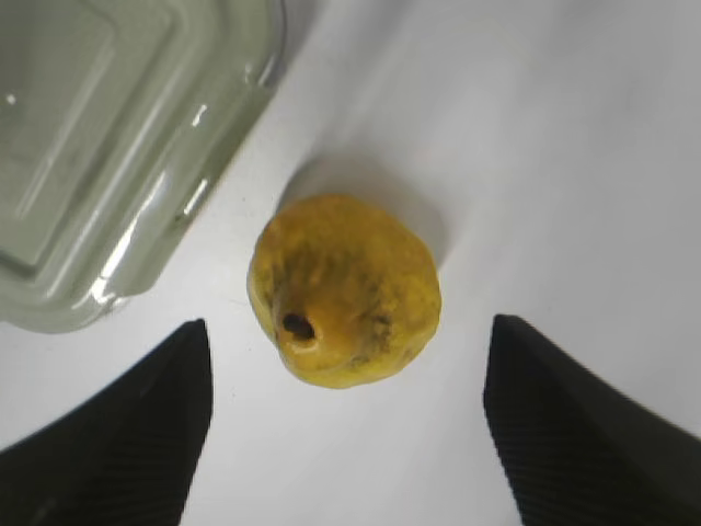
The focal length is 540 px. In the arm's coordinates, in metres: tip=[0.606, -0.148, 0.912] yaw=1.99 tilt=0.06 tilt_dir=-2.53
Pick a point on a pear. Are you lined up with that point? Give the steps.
Pear: pixel (345, 289)
Where the gripper would land: (346, 248)
Gap right in the picture ≈ 0.000 m
Gap up in the picture ≈ -0.011 m
Picture right, in the arm's axes = (cos(yaw), sin(yaw)) = (cos(1.99), sin(1.99)) = (-0.407, 0.913)
Picture up, in the arm's axes = (-sin(yaw), cos(yaw)) = (-0.913, -0.407)
Move = gap right × picture right + gap up × picture up = 0.000 × (-0.407, 0.913) + (-0.011) × (-0.913, -0.407) = (0.010, 0.004) m
Goal = tip + move = (0.606, -0.148) + (0.010, 0.004) = (0.616, -0.144) m
Length of the move = √(0.010² + 0.004²) = 0.011 m
Lined up (within 0.02 m)? 0.011 < 0.02, so yes
